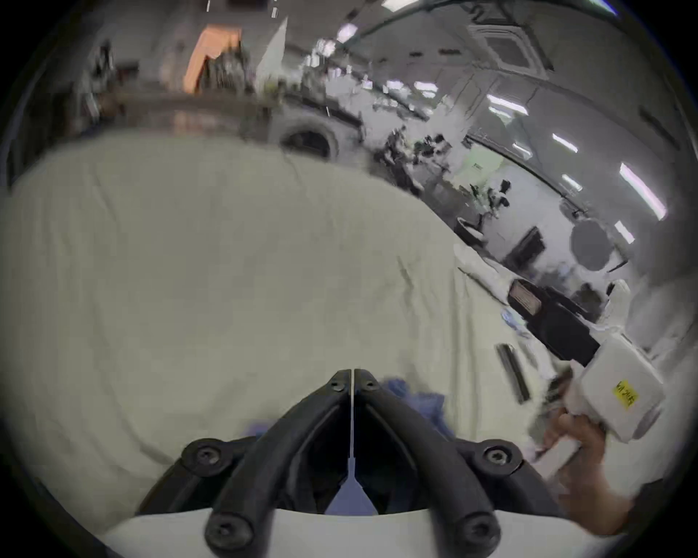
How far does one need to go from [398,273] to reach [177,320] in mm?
399

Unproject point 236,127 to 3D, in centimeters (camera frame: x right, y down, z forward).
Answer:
(-70.9, -95.4, 94.2)

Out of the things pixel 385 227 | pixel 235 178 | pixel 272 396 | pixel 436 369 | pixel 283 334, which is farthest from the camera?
pixel 385 227

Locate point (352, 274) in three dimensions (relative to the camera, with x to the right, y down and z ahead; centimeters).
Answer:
(0.6, -0.9, 36.8)

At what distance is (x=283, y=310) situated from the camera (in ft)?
0.840

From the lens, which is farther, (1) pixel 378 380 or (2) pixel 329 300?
(2) pixel 329 300

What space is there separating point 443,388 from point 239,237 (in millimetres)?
401

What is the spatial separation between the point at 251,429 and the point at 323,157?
155.6cm

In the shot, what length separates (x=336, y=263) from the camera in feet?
1.204

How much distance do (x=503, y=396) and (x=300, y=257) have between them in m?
0.482

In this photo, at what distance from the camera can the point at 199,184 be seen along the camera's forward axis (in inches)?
13.17

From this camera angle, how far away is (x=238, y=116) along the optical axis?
0.879 metres

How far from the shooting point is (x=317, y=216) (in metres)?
0.446

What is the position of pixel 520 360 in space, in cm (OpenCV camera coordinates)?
(47.6, 22.5, 41.8)

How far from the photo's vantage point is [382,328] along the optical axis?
12.36 inches

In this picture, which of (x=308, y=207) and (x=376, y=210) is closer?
(x=308, y=207)

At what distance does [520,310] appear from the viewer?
0.175 meters

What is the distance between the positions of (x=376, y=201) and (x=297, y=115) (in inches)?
36.02

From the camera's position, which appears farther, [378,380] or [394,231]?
[394,231]

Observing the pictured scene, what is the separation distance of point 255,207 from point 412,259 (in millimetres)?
382

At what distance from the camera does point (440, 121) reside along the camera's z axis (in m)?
4.823

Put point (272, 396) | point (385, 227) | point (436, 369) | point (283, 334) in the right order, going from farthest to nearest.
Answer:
point (385, 227), point (436, 369), point (283, 334), point (272, 396)

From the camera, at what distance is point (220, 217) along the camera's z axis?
0.997ft
